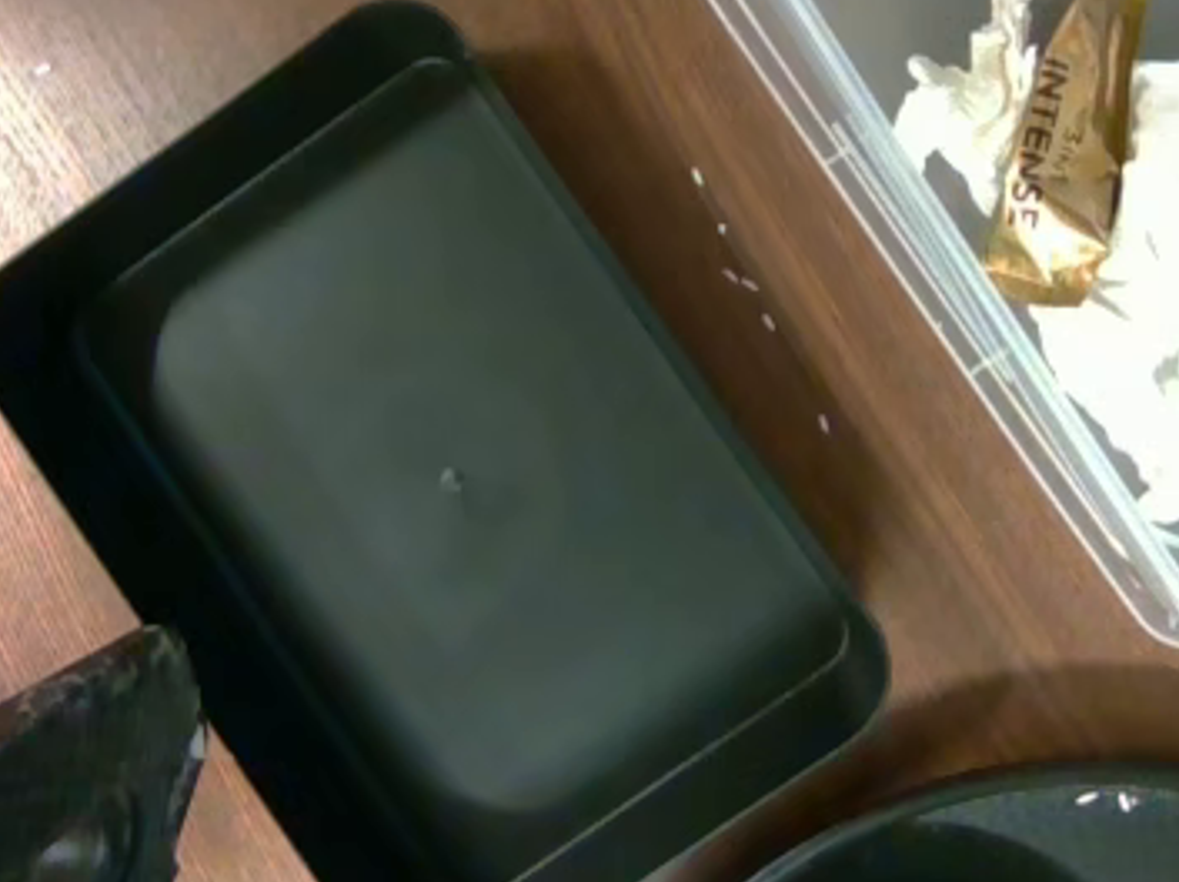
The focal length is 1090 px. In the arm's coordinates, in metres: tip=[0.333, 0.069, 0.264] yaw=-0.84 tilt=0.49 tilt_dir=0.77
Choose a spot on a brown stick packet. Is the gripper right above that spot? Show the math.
Brown stick packet: pixel (1047, 245)
Spot straight below the gripper: (745, 425)
Offset right in the picture ~ 0.092 m
Offset up in the picture ~ 0.060 m
Picture right, in the arm's axes = (cos(yaw), sin(yaw)) = (cos(-0.84), sin(-0.84)) = (0.667, -0.745)
Picture up, in the arm's axes = (-sin(yaw), cos(yaw)) = (0.745, 0.667)
Move = offset right * picture right + offset up * picture up = 0.092 * (0.667, -0.745) + 0.060 * (0.745, 0.667) = (0.106, -0.029) m
Target = tip + move = (0.333, 0.069) + (0.106, -0.029) = (0.439, 0.040) m
Length of the move = sqrt(0.106**2 + (-0.029)**2) = 0.110 m
Lined up (within 0.02 m)? 0.110 >= 0.02, so no
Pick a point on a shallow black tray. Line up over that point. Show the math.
Shallow black tray: pixel (409, 479)
Spot straight below the gripper: (745, 425)
Offset right in the picture ~ -0.115 m
Offset up in the picture ~ -0.020 m
Picture right, in the arm's axes = (cos(yaw), sin(yaw)) = (cos(-0.84), sin(-0.84)) = (0.667, -0.745)
Picture up, in the arm's axes = (-sin(yaw), cos(yaw)) = (0.745, 0.667)
Move = offset right * picture right + offset up * picture up = -0.115 * (0.667, -0.745) + (-0.020) * (0.745, 0.667) = (-0.092, 0.072) m
Target = tip + move = (0.333, 0.069) + (-0.092, 0.072) = (0.241, 0.141) m
Length of the move = sqrt((-0.092)**2 + 0.072**2) = 0.117 m
Lined up before moving (within 0.02 m)? 0.117 >= 0.02, so no
